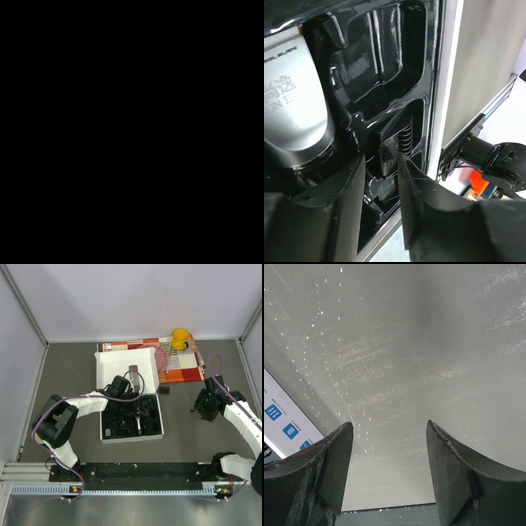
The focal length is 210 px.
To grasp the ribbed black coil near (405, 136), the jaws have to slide right.
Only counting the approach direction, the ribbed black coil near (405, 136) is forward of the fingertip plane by 1.5 cm.
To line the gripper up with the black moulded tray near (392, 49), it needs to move 0.6 cm right.
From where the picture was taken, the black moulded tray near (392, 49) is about 11.9 cm away.
